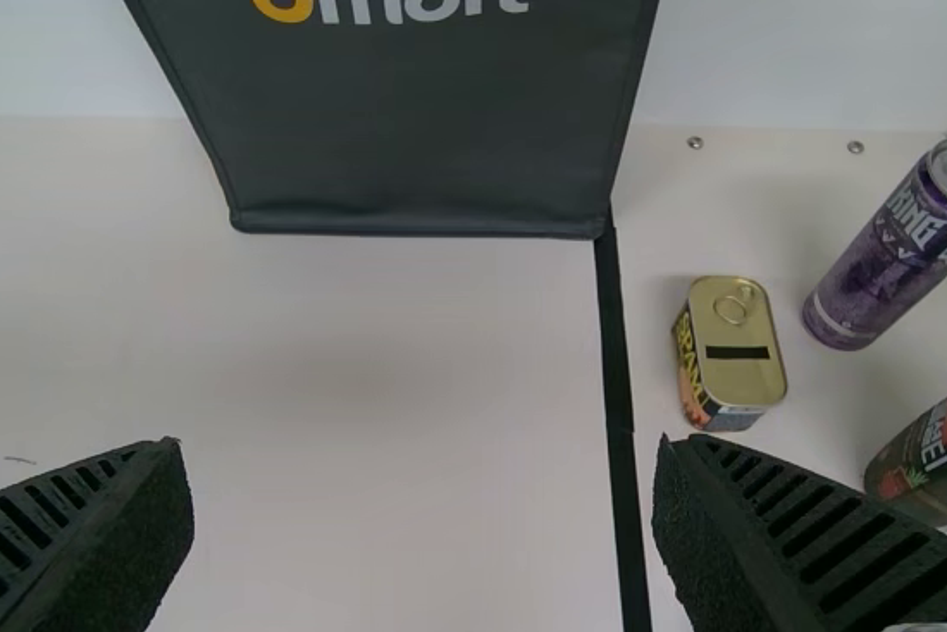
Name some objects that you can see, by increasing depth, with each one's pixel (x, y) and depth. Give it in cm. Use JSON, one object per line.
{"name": "black fabric bin", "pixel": [441, 117], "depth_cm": 43.9}
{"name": "yellow rectangular tin can", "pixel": [730, 364], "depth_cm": 44.4}

